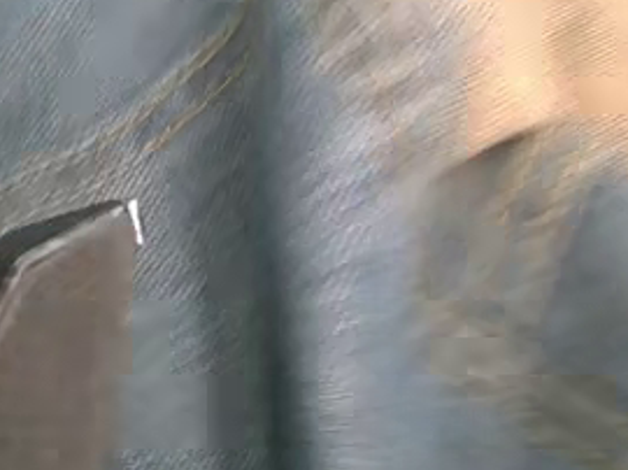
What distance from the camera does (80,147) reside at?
0.565 ft

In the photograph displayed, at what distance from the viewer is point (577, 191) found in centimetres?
17.7

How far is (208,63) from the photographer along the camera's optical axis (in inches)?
6.93

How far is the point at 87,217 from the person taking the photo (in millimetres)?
92

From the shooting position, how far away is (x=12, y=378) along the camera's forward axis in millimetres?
74

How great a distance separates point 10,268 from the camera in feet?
0.25

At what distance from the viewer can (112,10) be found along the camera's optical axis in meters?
0.18

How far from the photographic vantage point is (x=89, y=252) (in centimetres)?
9.0

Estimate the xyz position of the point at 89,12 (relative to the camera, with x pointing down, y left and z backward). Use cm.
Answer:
(-4.5, 4.5, -18.5)

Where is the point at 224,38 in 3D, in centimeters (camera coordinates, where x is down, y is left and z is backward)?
(-3.8, 1.7, -17.7)

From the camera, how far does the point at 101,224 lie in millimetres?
94

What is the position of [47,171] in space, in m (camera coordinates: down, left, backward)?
(-0.012, 0.048, -0.170)
